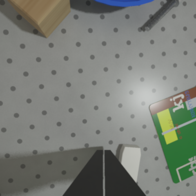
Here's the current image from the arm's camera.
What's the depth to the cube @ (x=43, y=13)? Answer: Approximately 9.6cm
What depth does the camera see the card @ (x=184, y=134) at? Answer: Approximately 14.8cm
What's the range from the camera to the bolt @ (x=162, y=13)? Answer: Approximately 12.9cm
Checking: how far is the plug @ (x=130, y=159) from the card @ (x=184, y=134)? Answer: Approximately 6.1cm
